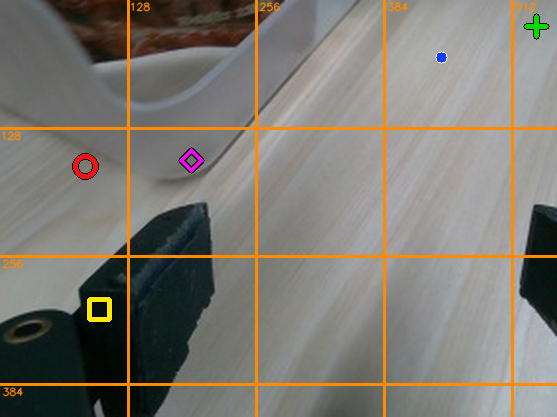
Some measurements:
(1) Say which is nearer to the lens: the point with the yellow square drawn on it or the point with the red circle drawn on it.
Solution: The point with the yellow square drawn on it
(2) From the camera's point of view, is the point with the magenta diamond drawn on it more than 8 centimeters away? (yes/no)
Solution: Yes
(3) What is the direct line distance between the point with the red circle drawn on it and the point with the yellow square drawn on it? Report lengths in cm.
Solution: 14.9 centimeters
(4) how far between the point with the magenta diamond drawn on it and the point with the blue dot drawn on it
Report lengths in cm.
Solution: 15.0 centimeters
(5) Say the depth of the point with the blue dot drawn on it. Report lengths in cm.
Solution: 22.8 centimeters
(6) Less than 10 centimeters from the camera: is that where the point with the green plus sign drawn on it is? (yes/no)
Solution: No
